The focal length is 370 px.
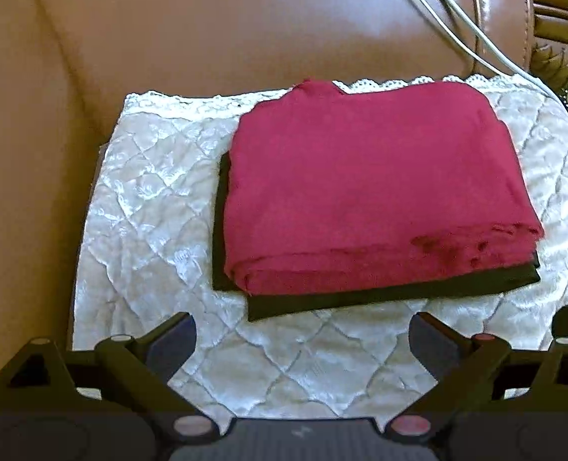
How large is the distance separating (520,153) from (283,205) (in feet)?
0.73

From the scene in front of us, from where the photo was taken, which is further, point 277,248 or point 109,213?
point 109,213

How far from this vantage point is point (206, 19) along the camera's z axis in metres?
0.31

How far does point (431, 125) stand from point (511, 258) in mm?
105

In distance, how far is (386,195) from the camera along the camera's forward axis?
222 millimetres

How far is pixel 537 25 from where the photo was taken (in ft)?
1.54

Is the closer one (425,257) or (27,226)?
(425,257)

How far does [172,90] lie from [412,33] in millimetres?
244

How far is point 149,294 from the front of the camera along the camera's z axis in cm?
26.5

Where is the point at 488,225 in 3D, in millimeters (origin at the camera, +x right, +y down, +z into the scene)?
(123, -2, 200)

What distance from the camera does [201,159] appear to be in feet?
1.06

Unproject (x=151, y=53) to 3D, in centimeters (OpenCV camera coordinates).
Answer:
(-13.5, -17.6, 32.6)

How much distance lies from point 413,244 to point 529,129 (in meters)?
0.20

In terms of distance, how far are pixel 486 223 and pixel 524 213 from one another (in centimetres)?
2.9

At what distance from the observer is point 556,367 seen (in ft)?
0.21

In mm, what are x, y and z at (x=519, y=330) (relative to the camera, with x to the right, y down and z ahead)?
(163, 71, 216)

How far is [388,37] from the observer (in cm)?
31.4

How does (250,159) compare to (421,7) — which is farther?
(421,7)

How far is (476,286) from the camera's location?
0.22 meters

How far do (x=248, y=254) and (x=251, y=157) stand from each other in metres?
0.07

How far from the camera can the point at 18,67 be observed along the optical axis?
0.843 feet
